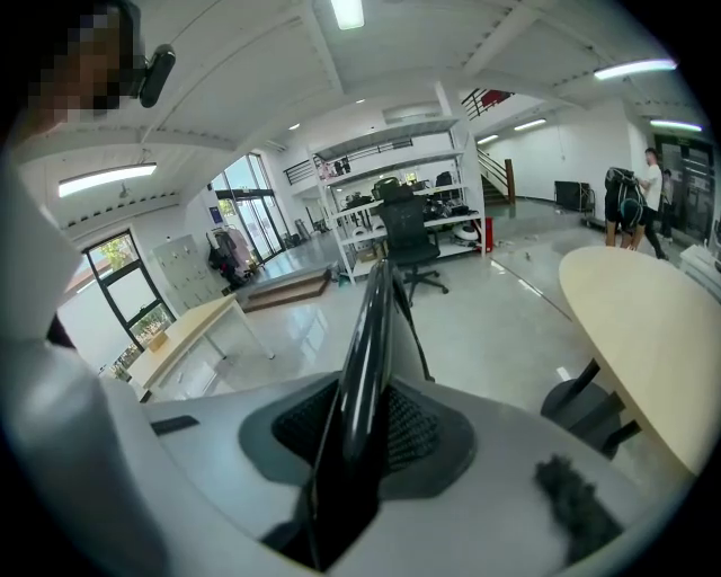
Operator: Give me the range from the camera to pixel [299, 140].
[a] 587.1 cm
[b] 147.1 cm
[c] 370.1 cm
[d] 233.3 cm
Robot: a
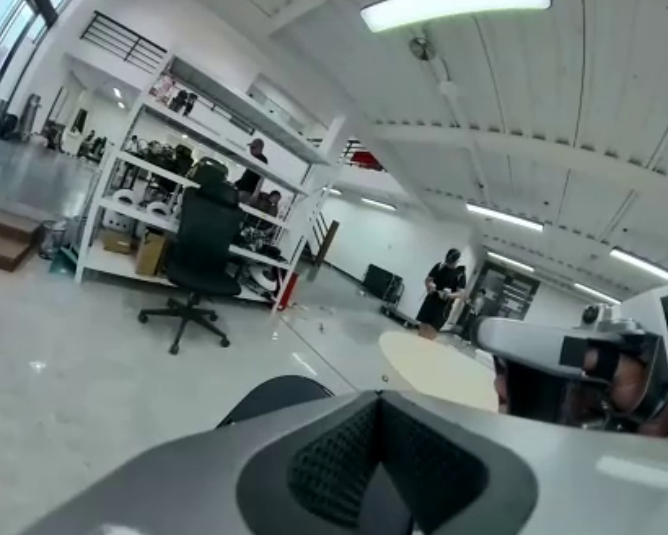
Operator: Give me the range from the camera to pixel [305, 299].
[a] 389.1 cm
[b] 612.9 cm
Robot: a
